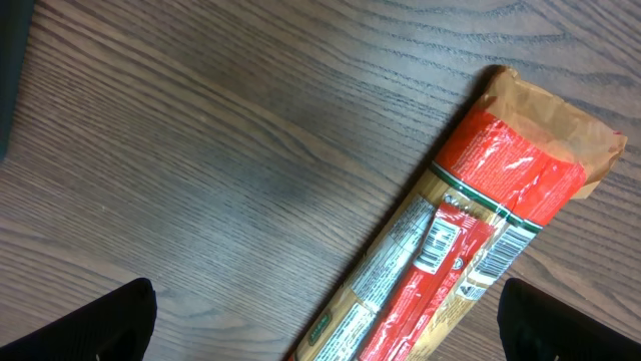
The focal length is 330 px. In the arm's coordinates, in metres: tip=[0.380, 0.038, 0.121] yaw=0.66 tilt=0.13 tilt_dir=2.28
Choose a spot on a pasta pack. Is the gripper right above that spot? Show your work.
Pasta pack: at (451, 250)
Spot straight below the gripper: (323, 170)
Gap right in the image: about 0.077 m
Gap up in the image: about -0.037 m
Image right, in the arm's axes = (cos(yaw), sin(yaw)) = (cos(0.66), sin(0.66)) = (0.790, 0.613)
Image up, in the arm's axes = (-sin(yaw), cos(yaw)) = (-0.613, 0.790)
Move = gap right * image right + gap up * image up = 0.077 * (0.790, 0.613) + (-0.037) * (-0.613, 0.790) = (0.084, 0.018) m
New position = tip + move = (0.380, 0.038) + (0.084, 0.018) = (0.464, 0.056) m
Length of the move = sqrt(0.084^2 + 0.018^2) = 0.086 m
Lined up (within 0.02 m)? 0.086 >= 0.02, so no
